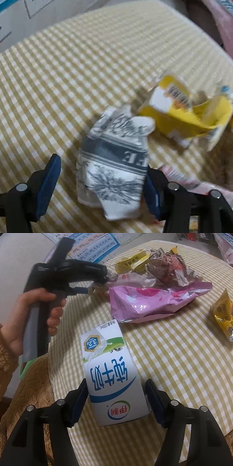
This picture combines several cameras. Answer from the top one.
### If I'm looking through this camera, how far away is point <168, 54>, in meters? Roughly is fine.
approx. 0.20 meters

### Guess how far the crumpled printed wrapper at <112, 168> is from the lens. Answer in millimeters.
approx. 93 millimeters

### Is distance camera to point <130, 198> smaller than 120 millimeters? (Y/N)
Y

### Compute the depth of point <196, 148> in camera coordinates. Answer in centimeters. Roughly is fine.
approx. 15 centimeters

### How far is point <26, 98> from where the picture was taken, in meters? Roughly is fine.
approx. 0.13 meters

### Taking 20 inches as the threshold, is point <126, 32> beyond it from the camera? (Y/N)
N

